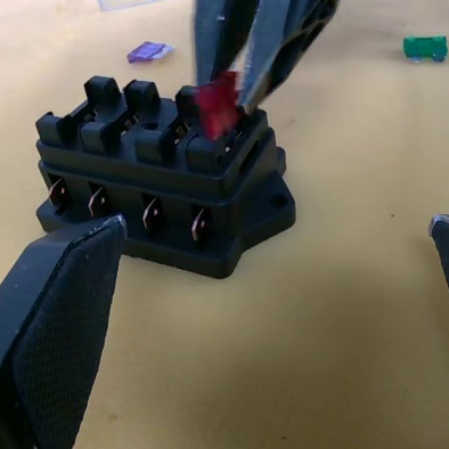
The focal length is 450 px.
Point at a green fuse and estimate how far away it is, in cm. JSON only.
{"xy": [416, 47], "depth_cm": 20.2}
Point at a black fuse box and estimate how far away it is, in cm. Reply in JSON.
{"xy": [198, 201], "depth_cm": 11.7}
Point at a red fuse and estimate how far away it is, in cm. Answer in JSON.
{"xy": [219, 111], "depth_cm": 11.8}
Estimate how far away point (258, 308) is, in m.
0.111
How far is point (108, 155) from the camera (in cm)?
12.4
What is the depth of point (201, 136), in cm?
12.0
